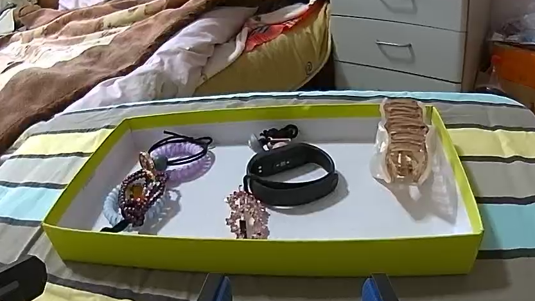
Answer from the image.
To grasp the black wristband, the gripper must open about 6.9 cm.
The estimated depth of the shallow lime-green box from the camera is 20.0 cm.
